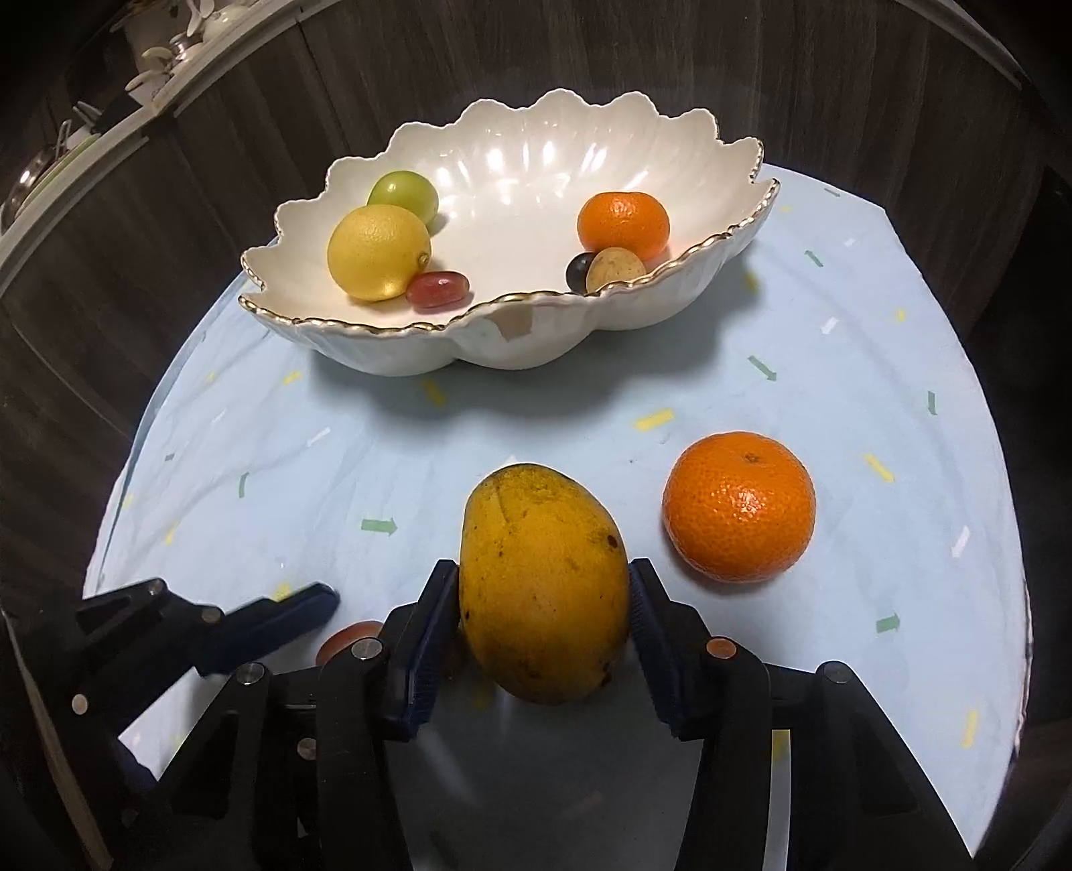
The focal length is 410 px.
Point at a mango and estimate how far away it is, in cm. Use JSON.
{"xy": [545, 573], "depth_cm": 10.0}
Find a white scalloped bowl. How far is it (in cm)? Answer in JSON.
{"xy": [515, 177], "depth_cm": 25.3}
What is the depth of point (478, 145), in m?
0.247
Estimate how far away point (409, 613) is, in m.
0.094
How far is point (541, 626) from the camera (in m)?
0.093
